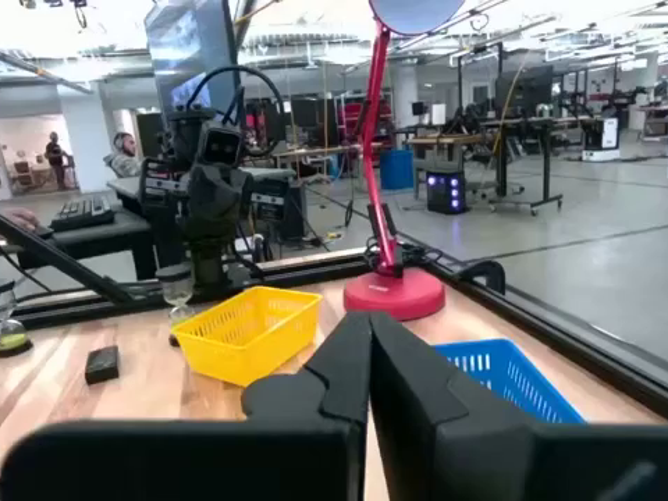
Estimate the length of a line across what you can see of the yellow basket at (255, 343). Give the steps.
Actual size ≈ 16.2 cm
Edges: (191, 365), (319, 301)
Size in the image = √((319 − 191)² + (365 − 301)²) = 143 px
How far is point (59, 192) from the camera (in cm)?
448.6
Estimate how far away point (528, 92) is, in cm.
426.9
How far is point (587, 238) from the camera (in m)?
3.708
